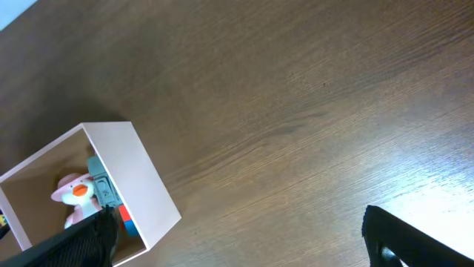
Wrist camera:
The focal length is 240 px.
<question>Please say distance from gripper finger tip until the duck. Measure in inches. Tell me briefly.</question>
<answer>15 in from the fingertips.</answer>
